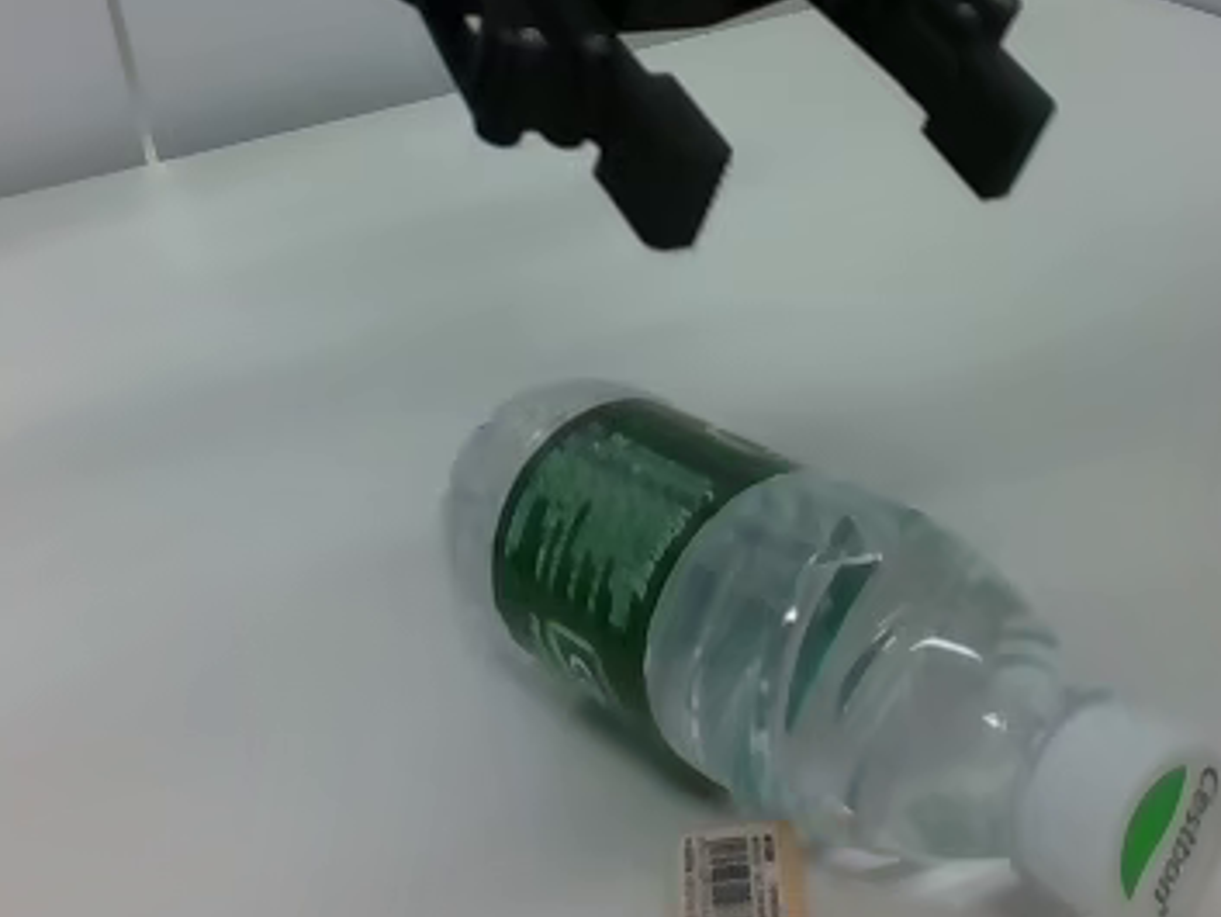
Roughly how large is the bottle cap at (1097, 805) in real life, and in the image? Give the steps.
Actual span ≈ 3.3 cm
Endpoints: (1032, 772), (1215, 864)
Apparent span = √((1215 - 1032)² + (864 - 772)²) = 205 px
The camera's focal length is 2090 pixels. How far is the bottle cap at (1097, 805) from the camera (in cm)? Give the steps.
Depth = focal length · actual span / apparent span = 2090 · 3.3 / 205 = 33.6 cm
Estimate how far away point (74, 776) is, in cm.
43.9
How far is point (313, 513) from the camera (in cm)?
53.9
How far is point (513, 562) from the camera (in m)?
0.411
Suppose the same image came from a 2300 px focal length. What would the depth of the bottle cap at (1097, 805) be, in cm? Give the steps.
Depth = focal length · actual span / apparent span = 2300 · 3.3 / 205 = 37.0 cm
